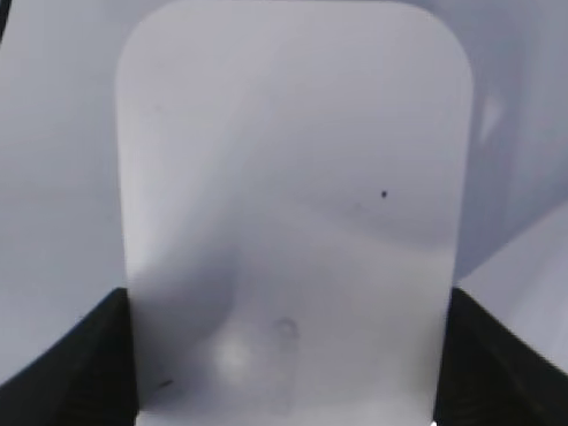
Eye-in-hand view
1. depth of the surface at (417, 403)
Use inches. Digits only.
4.6
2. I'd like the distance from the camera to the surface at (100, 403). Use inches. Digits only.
3.6
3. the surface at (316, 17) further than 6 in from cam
no
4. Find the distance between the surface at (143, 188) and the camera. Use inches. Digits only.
4.0
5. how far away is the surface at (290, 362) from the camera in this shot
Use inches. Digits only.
4.4
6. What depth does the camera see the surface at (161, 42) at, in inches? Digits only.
3.7
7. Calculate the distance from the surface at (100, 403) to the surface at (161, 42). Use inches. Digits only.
2.4
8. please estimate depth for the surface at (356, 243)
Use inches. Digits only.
4.1
